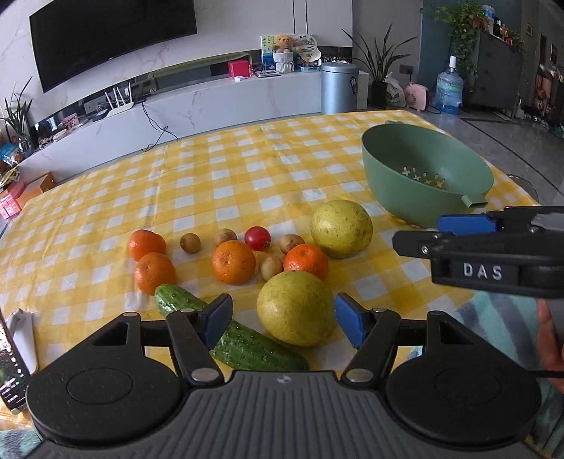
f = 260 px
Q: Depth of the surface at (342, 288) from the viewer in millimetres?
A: around 262 mm
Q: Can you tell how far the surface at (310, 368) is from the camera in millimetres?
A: around 206 mm
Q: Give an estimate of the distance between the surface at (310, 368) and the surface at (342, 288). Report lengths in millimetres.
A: around 90 mm
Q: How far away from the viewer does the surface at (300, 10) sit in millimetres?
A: around 1407 mm
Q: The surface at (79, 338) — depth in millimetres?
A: around 220 mm
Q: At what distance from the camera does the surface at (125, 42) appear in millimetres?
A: around 1145 mm
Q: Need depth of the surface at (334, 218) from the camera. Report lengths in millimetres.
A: around 259 mm
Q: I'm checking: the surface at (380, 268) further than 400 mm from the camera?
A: no
